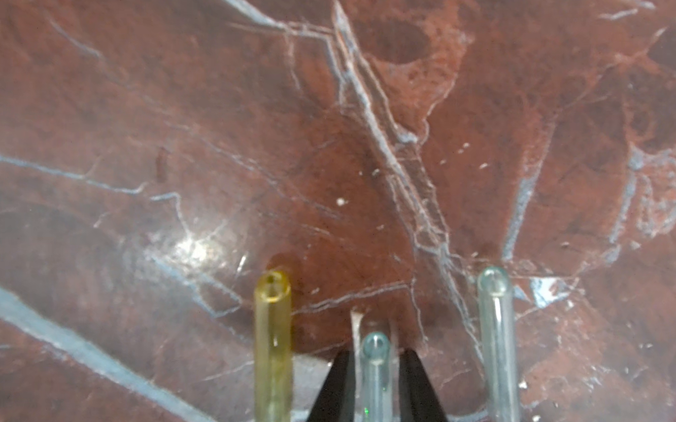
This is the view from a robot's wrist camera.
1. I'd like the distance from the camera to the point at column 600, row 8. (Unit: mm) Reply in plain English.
Approximately 69mm.
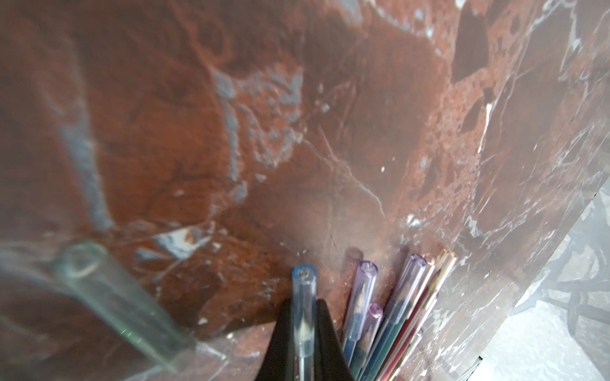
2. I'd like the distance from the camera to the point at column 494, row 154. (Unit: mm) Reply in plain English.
Approximately 137mm.
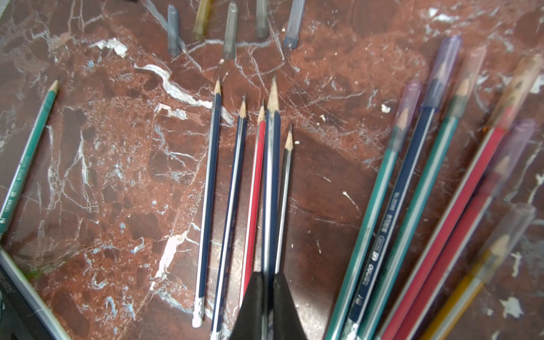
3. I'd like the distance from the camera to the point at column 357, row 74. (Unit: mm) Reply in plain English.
Approximately 141mm.
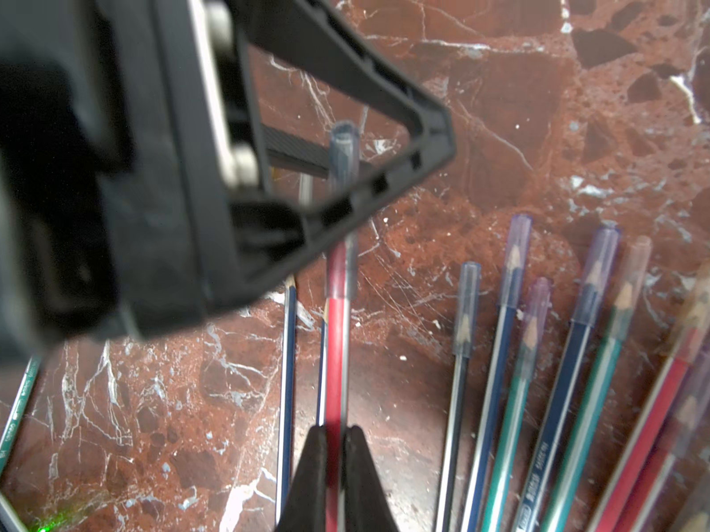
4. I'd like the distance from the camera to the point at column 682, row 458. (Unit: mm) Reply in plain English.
Approximately 132mm.
